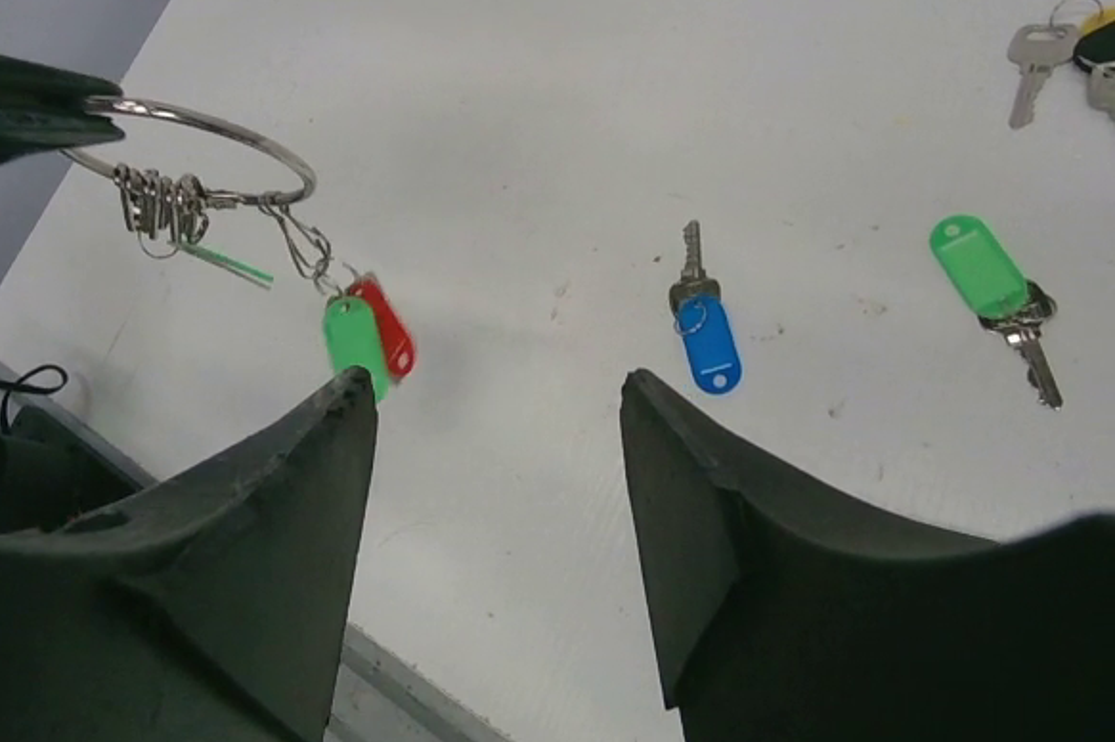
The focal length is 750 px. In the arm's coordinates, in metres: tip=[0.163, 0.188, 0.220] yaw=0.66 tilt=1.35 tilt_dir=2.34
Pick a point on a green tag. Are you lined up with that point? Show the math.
Green tag: pixel (985, 274)
Spot straight below the gripper: (722, 527)
Error right in the picture: about 0.120 m
Error up in the picture: about 0.091 m
Picture right, in the arm's axes = (cos(yaw), sin(yaw)) = (cos(0.66), sin(0.66)) = (0.790, 0.613)
Picture up, in the arm's axes = (-sin(yaw), cos(yaw)) = (-0.613, 0.790)
Move = error right * picture right + error up * picture up = 0.120 * (0.790, 0.613) + 0.091 * (-0.613, 0.790) = (0.039, 0.145) m
Goal = tip + move = (0.163, 0.188) + (0.039, 0.145) = (0.202, 0.333) m
Distance to move = sqrt(0.039^2 + 0.145^2) = 0.150 m
Lined up (within 0.02 m)? 0.150 >= 0.02, so no
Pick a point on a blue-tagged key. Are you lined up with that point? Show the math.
Blue-tagged key: pixel (700, 320)
Spot straight below the gripper: (722, 527)
Error right in the picture: about 0.003 m
Error up in the picture: about 0.093 m
Picture right, in the arm's axes = (cos(yaw), sin(yaw)) = (cos(0.66), sin(0.66)) = (0.790, 0.613)
Picture up, in the arm's axes = (-sin(yaw), cos(yaw)) = (-0.613, 0.790)
Move = error right * picture right + error up * picture up = 0.003 * (0.790, 0.613) + 0.093 * (-0.613, 0.790) = (-0.055, 0.075) m
Goal = tip + move = (0.163, 0.188) + (-0.055, 0.075) = (0.108, 0.263) m
Distance to move = sqrt((-0.055)^2 + 0.075^2) = 0.093 m
Lined up (within 0.02 m)? 0.093 >= 0.02, so no
